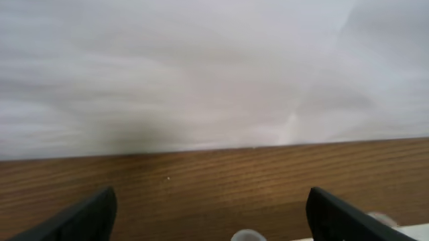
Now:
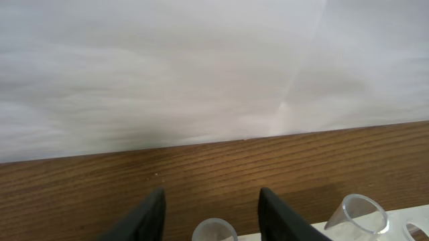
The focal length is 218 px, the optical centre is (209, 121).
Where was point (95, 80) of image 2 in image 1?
[117, 86]
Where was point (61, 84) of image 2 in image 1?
[84, 88]
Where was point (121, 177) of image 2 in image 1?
[134, 180]
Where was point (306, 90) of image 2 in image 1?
[316, 104]
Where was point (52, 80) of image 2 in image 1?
[76, 84]
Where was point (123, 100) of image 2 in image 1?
[141, 105]
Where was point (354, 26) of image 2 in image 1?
[366, 46]
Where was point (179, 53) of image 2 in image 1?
[199, 65]
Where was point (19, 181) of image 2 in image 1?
[35, 179]
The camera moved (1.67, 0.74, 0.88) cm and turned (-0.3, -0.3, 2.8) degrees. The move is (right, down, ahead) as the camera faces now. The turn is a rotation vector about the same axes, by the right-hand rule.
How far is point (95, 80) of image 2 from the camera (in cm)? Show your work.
In image 1: (117, 86)
Lens distortion: small
Without the rotation = (117, 86) rotated by (0.3, 0.3, -2.8) degrees = (117, 89)
Parallax in x = 117 − 95 = 22 px
Pixels from centre = 117 − 209 = -92 px
Depth = (focal length × move right − pixels from centre × move ahead) ÷ parallax = (218 × 1.67 − (-92) × 0.88) ÷ 22 = (364.06 − (-80.96)) ÷ 22 = 445.02 ÷ 22 = 20.2 cm
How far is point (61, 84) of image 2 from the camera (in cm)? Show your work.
In image 1: (84, 88)
Lens distortion: small
Without the rotation = (84, 88) rotated by (0.3, 0.3, -2.8) degrees = (84, 93)
Parallax in x = 84 − 61 = 23 px
Pixels from centre = 84 − 209 = -125 px
Depth = (focal length × move right − pixels from centre × move ahead) ÷ parallax = (218 × 1.67 − (-125) × 0.88) ÷ 23 = (364.06 − (-110)) ÷ 23 = 474.06 ÷ 23 = 20.6 cm
